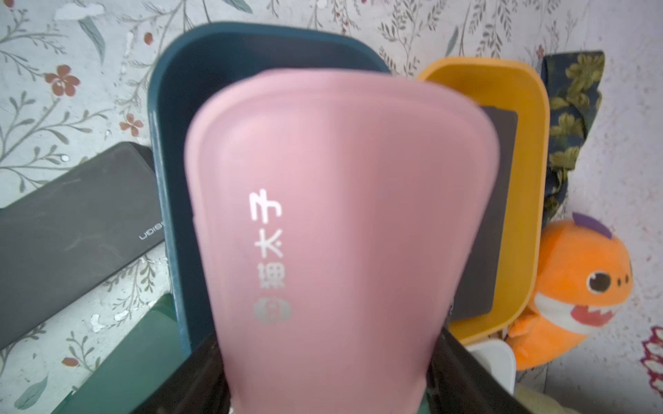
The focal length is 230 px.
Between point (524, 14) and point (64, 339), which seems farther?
point (524, 14)

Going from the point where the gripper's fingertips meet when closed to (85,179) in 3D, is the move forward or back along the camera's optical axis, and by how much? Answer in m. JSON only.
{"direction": "forward", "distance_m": 0.063}

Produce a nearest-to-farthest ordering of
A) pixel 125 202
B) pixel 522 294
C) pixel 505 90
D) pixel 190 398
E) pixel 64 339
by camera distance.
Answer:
pixel 190 398
pixel 125 202
pixel 64 339
pixel 505 90
pixel 522 294

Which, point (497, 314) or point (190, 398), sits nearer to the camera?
point (190, 398)

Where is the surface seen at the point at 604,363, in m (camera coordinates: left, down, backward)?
(-0.442, 0.242, -0.372)

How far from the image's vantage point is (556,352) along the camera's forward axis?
311 millimetres

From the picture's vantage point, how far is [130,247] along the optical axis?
0.17 meters

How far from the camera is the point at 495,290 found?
0.905 feet

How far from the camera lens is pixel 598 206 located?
0.36 metres

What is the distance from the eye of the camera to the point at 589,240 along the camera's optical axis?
0.836 ft

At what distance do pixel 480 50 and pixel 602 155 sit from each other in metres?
0.26

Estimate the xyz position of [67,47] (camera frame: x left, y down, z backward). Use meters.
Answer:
(0.187, -0.104, -0.166)

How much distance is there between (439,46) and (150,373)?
0.40 m

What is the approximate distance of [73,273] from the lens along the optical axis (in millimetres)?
164

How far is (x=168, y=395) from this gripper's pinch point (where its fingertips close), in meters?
0.06

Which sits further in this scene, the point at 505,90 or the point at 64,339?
the point at 505,90

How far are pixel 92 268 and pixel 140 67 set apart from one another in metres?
0.14

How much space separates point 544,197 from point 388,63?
0.24m

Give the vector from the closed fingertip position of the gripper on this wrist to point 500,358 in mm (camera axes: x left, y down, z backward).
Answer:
(-199, 118, -174)

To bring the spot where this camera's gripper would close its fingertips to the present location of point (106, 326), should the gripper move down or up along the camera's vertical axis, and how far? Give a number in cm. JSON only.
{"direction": "down", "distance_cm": 4.7}

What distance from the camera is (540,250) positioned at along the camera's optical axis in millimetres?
279

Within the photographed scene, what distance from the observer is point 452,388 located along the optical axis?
0.07 metres

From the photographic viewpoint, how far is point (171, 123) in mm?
142

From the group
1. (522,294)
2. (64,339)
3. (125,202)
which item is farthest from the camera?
(522,294)

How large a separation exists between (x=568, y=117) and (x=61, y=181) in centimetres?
48.2

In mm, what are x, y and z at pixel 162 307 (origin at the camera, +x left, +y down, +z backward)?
(135, 79, -187)

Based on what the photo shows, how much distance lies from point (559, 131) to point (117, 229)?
451 millimetres
